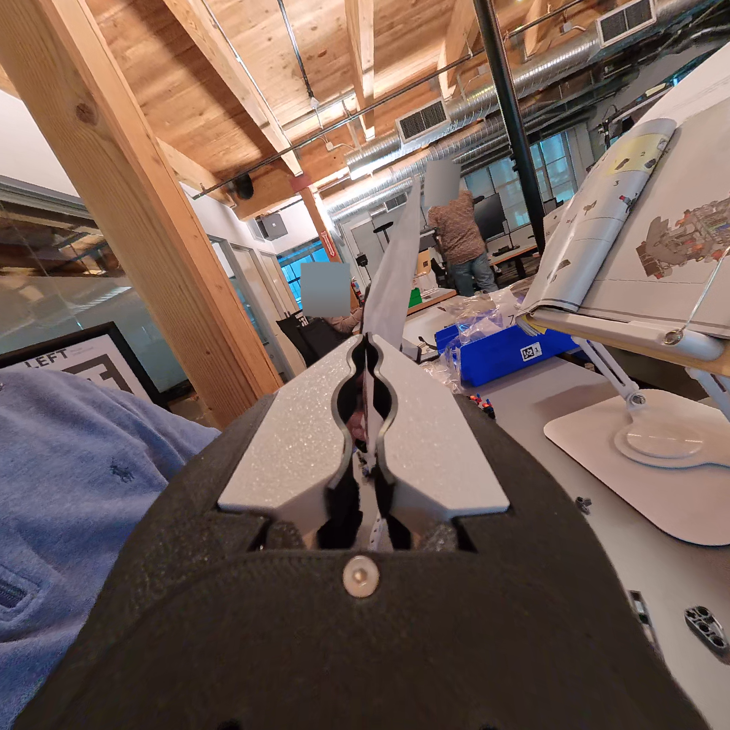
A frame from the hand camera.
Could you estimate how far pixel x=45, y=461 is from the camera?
About 269 millimetres.
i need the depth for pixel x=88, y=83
About 679 millimetres.
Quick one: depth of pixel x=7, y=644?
About 196 millimetres.
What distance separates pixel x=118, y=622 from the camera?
About 47 millimetres.
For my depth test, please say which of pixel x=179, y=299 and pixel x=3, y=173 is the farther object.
Pixel x=3, y=173.
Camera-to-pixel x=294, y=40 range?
About 2885 millimetres.
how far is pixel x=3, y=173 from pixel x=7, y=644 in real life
About 2825 millimetres.
